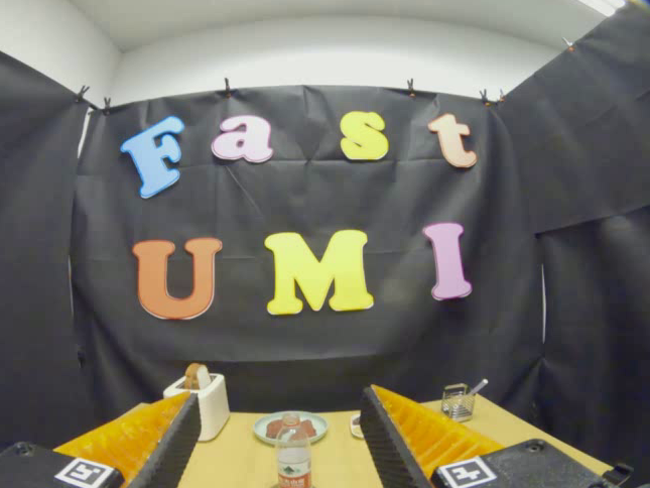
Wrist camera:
Is it the case that the white toaster @ (209, 401) is closer to the camera than the surface at (87, 333)? Yes or no? Yes
how far is the surface at (402, 385) from the surface at (102, 231) in real life
[cm] approx 124.2 cm
Quick one: depth of the surface at (102, 231) in cm? Close to 97.2 cm.
Next, the distance between the white toaster @ (209, 401) and the surface at (437, 207). [cm] About 104.3 cm, straight-line.
Which is nearer in depth, the surface at (437, 207) or the surface at (402, 385)? That's the surface at (402, 385).
Is the surface at (380, 196) less than 270 cm out from the lens? Yes or no? Yes
The surface at (73, 228) — depth in cm? Depth: 93.9 cm.
How far is the surface at (89, 129) away from the surface at (87, 333) in cm? Just about 98.1 cm.
